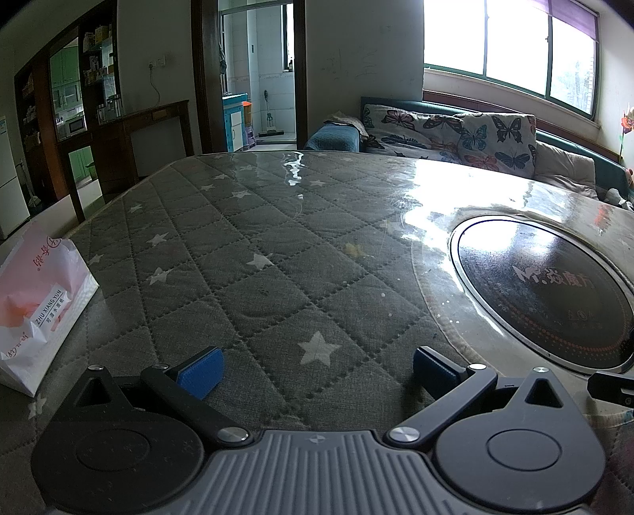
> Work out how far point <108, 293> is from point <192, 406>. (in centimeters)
~19.7 centimeters.
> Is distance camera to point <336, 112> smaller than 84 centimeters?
No.
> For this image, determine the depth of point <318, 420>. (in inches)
~5.2 inches.
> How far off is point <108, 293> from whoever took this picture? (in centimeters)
~20.3 centimeters.
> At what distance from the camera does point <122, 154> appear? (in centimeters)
~143.4 centimeters.
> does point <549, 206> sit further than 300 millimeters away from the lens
Yes.
